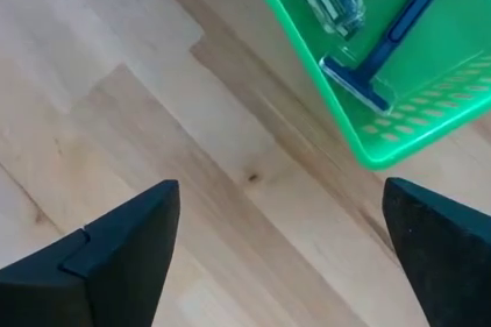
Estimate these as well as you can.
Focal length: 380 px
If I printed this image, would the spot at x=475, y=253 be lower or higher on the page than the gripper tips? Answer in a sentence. The spot at x=475, y=253 is lower in the image.
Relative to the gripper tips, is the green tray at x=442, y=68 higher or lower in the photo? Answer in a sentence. In the photo, the green tray at x=442, y=68 appears higher than the gripper tips.
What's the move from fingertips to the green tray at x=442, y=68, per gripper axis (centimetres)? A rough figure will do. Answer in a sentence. Travel 9 cm to the right, 2 cm up and 11 cm forward.
